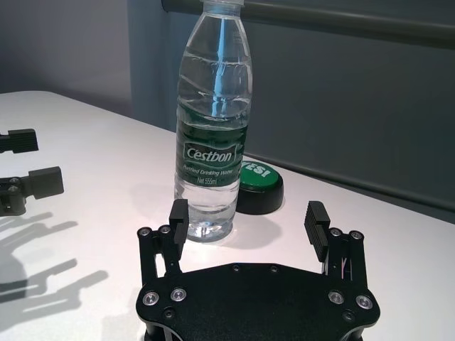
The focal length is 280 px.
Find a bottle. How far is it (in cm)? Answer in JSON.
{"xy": [213, 121], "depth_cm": 20.7}
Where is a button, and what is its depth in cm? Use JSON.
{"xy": [259, 185], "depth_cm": 30.9}
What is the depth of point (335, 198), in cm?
36.8
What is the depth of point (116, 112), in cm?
62.4
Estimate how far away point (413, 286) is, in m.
0.249
